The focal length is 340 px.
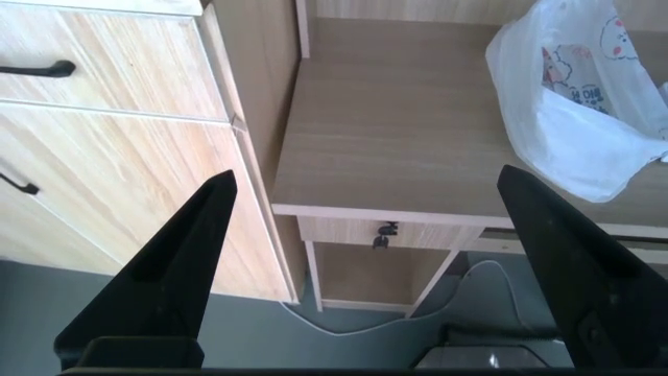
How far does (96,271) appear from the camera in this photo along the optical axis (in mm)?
1038

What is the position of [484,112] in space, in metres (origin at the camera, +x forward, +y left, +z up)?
(0.566, -0.254, 0.137)

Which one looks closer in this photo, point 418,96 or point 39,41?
point 39,41

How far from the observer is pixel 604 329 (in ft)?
0.26

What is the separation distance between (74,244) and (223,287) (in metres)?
0.38

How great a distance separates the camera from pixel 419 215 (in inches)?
18.27

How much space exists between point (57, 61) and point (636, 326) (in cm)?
47.7

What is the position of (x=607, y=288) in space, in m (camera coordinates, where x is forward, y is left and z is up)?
(0.078, -0.063, -0.021)

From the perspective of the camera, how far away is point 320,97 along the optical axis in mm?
582

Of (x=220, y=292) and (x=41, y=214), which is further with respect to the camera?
(x=220, y=292)

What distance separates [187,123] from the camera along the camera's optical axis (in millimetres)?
414

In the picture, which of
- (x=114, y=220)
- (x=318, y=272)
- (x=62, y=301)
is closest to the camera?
(x=114, y=220)

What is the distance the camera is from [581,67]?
55.3 centimetres

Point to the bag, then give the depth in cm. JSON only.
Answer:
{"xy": [585, 115], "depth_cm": 38.1}

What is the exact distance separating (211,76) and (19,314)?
48.37 inches

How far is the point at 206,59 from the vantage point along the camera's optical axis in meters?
0.33

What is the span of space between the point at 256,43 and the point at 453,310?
0.95 m

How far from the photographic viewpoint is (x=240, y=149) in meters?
0.45
